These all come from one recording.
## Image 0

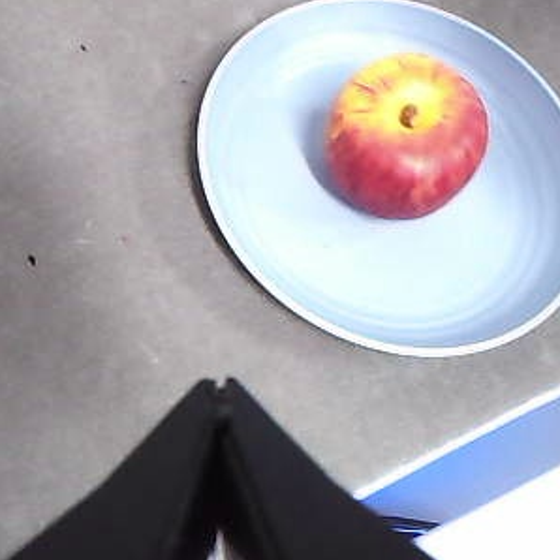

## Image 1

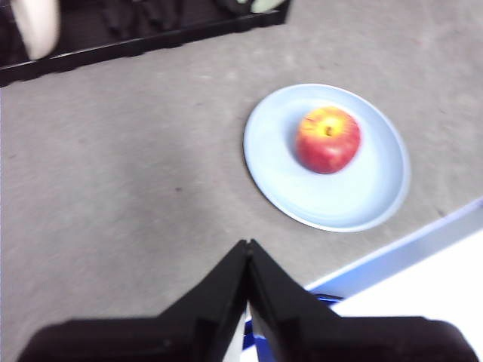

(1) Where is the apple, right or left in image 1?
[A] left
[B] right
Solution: B
